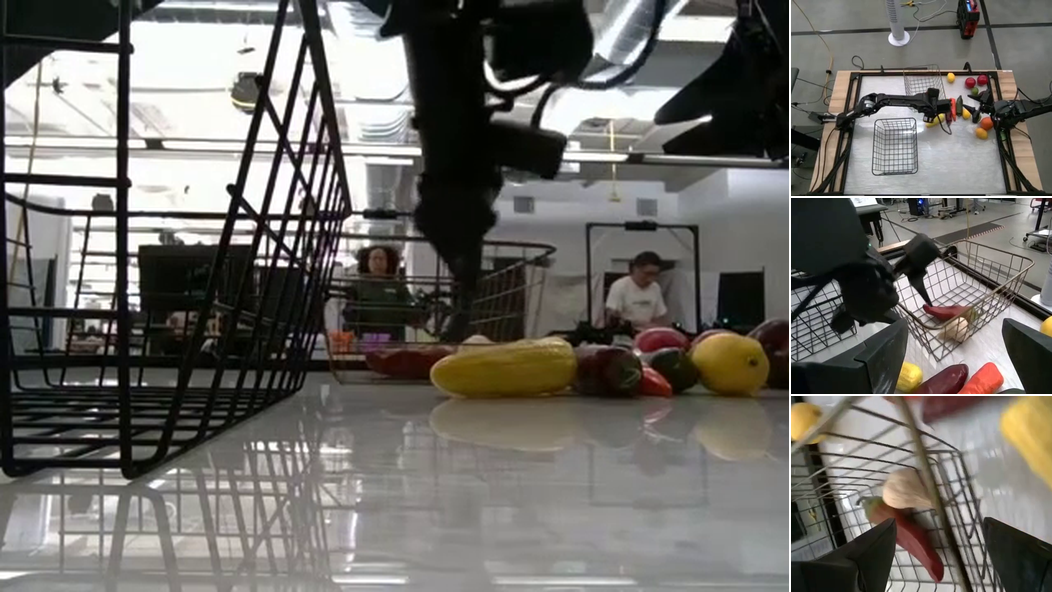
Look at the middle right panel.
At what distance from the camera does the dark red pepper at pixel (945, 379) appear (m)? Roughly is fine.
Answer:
That's 0.28 meters.
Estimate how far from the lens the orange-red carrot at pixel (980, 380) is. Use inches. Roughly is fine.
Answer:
I'd say 10 inches.
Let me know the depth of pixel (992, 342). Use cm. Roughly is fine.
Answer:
Around 36 centimeters.
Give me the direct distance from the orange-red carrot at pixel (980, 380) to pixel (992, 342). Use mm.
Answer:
They're about 117 millimeters apart.
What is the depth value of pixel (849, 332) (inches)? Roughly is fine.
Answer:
That's 18 inches.
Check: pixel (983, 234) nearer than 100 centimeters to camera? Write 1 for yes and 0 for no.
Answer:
0
